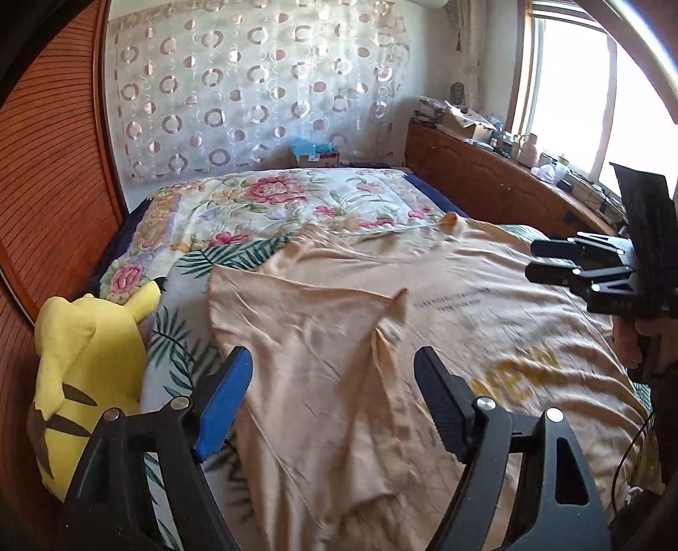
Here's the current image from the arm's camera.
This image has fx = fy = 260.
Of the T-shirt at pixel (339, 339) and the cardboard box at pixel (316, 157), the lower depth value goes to the T-shirt.
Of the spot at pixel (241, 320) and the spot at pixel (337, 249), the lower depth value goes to the spot at pixel (241, 320).
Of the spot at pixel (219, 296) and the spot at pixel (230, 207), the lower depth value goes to the spot at pixel (219, 296).
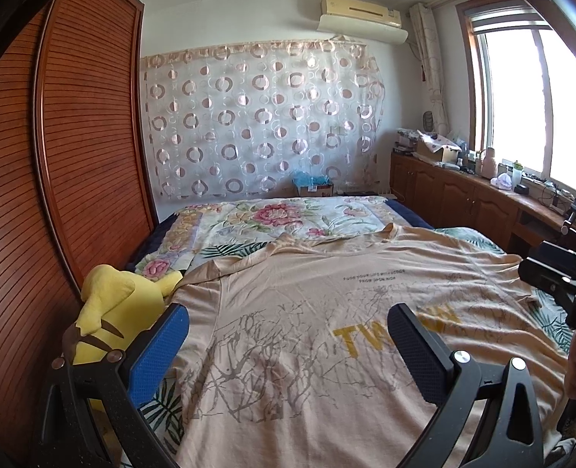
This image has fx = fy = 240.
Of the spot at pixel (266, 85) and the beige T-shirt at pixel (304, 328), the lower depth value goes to the beige T-shirt at pixel (304, 328).
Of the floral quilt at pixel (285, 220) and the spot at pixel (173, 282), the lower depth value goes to the spot at pixel (173, 282).
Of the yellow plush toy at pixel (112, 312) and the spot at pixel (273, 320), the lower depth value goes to the spot at pixel (273, 320).
